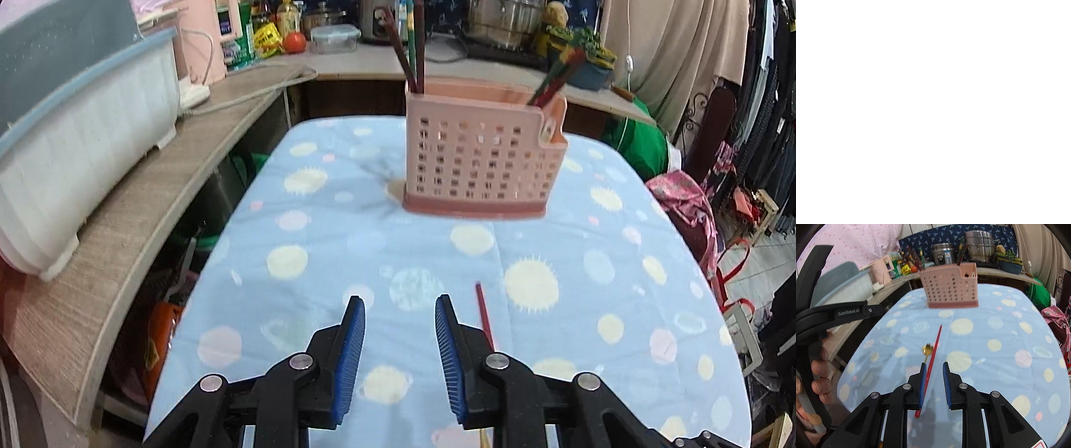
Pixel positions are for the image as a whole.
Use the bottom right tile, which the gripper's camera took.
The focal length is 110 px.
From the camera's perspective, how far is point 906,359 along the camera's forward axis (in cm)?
24.8

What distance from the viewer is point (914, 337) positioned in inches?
11.54

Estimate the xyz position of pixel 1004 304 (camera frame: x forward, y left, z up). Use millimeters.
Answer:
(316, -258, 132)

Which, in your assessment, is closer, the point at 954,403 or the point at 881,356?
the point at 954,403

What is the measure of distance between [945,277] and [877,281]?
2.088 feet

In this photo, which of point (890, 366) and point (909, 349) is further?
point (909, 349)

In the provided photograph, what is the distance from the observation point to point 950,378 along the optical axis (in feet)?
0.293

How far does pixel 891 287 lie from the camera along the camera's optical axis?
57.4cm

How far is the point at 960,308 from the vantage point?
0.343 m

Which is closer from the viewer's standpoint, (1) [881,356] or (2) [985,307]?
(1) [881,356]

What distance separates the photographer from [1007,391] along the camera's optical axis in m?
0.141

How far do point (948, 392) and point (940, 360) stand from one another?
0.490ft

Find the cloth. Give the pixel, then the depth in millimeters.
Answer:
(1002,327), 244 millimeters

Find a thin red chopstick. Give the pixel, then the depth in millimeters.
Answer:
[931, 361], 227 millimeters

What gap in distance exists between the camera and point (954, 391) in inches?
2.94

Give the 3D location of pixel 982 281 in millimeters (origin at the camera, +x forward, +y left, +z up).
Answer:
(709, -393, 470)

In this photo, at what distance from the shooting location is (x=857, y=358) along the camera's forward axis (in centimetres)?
28.9

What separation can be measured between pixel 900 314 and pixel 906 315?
41 mm

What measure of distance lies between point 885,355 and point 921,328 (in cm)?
13.0
